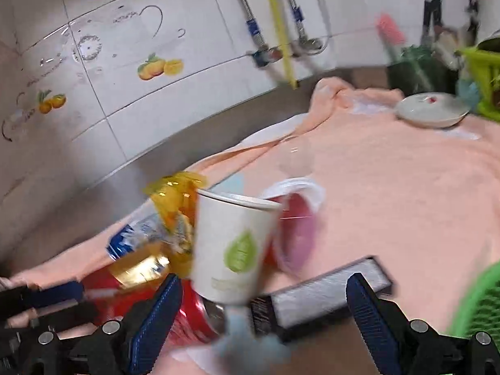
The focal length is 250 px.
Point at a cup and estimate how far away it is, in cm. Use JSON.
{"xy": [234, 226], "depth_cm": 18.0}
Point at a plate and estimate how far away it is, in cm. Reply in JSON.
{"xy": [431, 111], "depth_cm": 45.1}
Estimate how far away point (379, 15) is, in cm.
45.2
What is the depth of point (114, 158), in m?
0.46
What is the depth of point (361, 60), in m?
0.59
